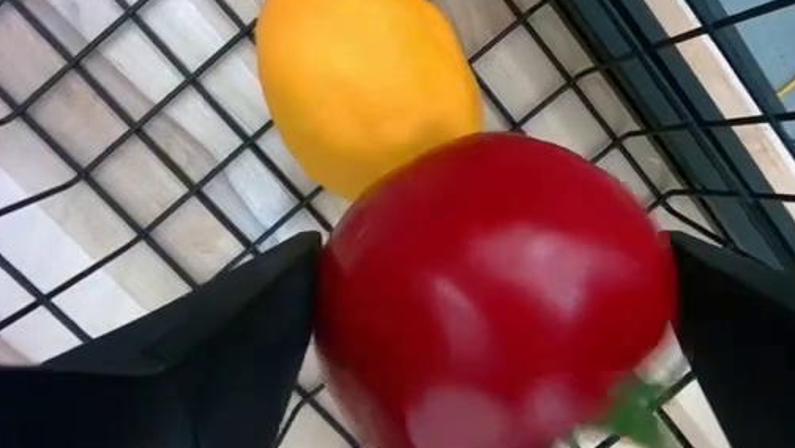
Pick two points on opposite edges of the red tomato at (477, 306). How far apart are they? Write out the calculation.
Actual span ~ 6.2 cm
Edges: (342, 407), (628, 194)
Span in pixels = sqrt((628 - 342)**2 + (407 - 194)**2) = 357 px
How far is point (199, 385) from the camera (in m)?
0.062
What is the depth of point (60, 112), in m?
0.174
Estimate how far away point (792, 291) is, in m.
0.078
